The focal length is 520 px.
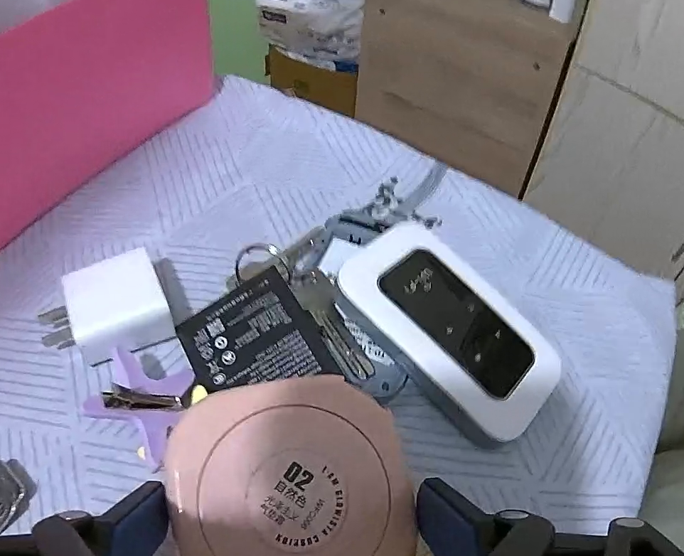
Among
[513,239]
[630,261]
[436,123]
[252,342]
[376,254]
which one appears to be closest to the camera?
[252,342]

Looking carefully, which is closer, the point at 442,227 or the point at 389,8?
the point at 442,227

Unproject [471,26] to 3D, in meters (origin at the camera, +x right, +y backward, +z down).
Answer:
(0.266, -0.968, -0.515)

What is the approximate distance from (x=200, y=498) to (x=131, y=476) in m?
0.067

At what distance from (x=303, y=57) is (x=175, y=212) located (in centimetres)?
127.3

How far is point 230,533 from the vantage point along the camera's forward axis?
4.73 inches

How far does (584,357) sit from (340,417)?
149mm

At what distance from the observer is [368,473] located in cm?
13.3

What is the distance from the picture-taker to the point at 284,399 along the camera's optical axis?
13.6cm

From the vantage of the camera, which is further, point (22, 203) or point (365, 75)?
point (365, 75)

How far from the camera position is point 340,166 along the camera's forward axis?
30.7 cm

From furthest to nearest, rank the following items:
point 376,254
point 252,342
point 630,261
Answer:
1. point 630,261
2. point 376,254
3. point 252,342

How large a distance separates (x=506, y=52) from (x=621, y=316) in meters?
0.873

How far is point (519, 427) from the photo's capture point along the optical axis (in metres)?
0.189

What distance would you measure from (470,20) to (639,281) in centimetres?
87.1

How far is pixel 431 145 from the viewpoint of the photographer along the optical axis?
120.9 centimetres

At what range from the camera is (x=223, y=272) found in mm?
243

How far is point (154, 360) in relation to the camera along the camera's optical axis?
201 millimetres

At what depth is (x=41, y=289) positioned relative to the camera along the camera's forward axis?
22.7 centimetres

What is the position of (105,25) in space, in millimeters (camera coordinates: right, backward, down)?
(-116, -235, -137)

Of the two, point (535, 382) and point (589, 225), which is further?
point (589, 225)

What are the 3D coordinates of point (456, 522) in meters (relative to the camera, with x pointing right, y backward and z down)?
(0.026, -0.106, 0.053)

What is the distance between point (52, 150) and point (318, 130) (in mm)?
158
